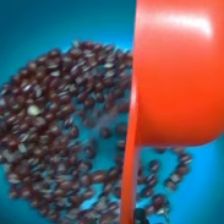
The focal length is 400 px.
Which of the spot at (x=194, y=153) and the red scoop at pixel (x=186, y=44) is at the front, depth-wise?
The red scoop at pixel (x=186, y=44).
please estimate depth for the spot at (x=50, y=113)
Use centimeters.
22.4 centimeters.
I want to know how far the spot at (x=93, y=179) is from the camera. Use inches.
8.5 inches.
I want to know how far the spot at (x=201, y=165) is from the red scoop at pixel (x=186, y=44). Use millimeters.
138 millimeters.
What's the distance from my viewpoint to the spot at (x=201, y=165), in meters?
0.228 meters.
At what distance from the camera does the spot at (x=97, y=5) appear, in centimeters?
23.8 centimeters.
